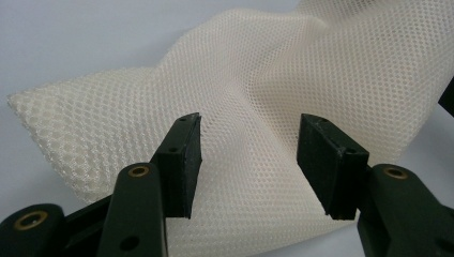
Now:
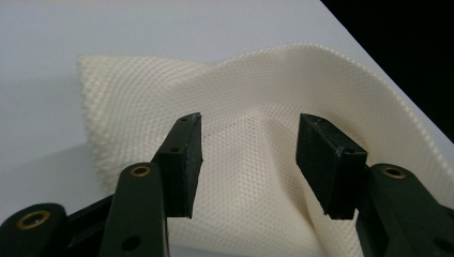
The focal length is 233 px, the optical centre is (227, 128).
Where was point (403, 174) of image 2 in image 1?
on the gripper
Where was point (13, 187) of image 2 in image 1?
out of view
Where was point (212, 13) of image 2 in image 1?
out of view
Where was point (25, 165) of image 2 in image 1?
out of view
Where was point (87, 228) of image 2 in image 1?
on the gripper
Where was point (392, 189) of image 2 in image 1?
on the gripper
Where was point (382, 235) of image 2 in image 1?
on the gripper
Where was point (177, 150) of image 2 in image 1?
on the gripper
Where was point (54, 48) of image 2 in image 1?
out of view
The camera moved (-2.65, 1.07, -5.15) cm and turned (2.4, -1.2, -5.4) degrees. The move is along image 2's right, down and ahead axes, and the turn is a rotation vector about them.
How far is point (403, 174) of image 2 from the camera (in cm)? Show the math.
In image 1: it moves with the camera, so can't triangulate
Estimated depth: about 7.1 cm
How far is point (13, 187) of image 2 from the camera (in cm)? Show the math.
In image 1: out of view, so can't triangulate
Estimated depth: about 16.2 cm
